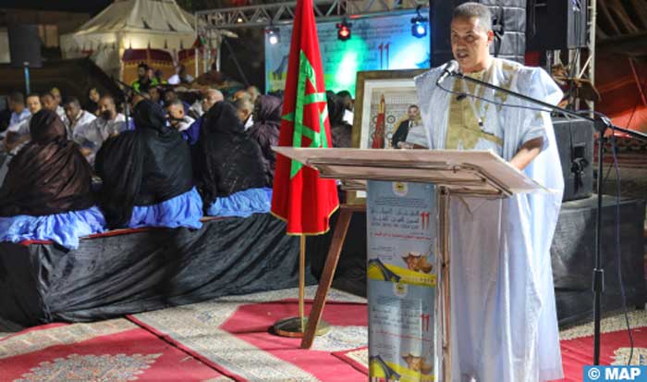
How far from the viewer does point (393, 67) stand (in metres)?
11.4

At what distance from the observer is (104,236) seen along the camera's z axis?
5.19 meters

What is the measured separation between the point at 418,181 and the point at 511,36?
2.11 metres

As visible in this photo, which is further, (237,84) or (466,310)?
(237,84)

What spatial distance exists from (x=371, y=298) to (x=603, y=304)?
254 cm

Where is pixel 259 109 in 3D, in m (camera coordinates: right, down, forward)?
(-0.56, -0.70, 6.72)

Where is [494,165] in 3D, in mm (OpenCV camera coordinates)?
(527, -80, 2387)

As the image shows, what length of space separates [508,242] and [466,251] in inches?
7.0

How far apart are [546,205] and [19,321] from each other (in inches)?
140

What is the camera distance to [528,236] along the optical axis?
3.18 metres

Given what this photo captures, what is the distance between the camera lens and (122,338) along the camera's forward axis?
15.6 feet

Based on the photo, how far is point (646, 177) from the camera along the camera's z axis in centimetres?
1182

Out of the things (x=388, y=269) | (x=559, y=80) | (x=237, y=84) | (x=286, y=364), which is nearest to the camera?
(x=388, y=269)

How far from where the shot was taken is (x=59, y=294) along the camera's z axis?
5.04 m

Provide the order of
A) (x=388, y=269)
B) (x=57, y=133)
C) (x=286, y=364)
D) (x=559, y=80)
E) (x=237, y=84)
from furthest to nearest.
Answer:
(x=237, y=84)
(x=559, y=80)
(x=57, y=133)
(x=286, y=364)
(x=388, y=269)

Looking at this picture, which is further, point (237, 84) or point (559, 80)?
point (237, 84)

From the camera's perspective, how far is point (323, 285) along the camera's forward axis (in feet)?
14.8

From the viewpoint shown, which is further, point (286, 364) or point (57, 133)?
point (57, 133)

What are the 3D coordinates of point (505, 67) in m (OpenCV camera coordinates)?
(0.74, -0.50, 3.18)

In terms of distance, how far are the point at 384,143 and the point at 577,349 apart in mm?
1598

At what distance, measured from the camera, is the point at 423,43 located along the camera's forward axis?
426 inches

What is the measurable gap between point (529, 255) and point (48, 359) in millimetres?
2759

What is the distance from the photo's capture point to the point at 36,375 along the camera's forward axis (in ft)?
13.5
